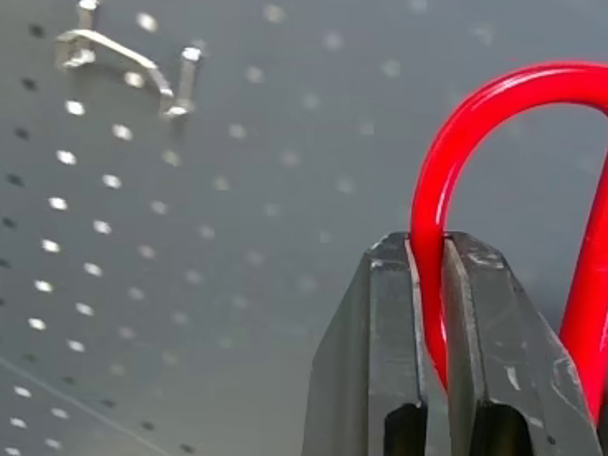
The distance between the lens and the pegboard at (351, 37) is 229 millimeters.
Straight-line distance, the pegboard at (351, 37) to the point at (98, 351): 204 millimeters.
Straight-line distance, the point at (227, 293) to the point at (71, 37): 122 millimeters.
